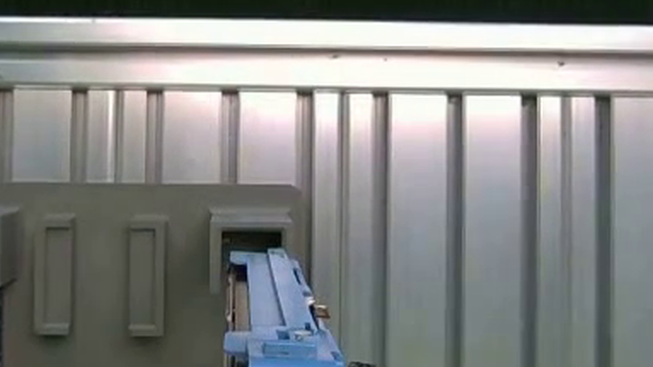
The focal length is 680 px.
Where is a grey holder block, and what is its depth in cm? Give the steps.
Location: (147, 227)
Edges: (147, 215), (147, 335)
Size in pixels = 335 − 215 = 120 px
Real size ≈ 5.9 cm
Depth = focal length × real size / size in pixels = 680 × 5.9 / 120 = 33.4 cm
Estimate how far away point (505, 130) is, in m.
0.358
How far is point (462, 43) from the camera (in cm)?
35.8
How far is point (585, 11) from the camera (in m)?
1.160
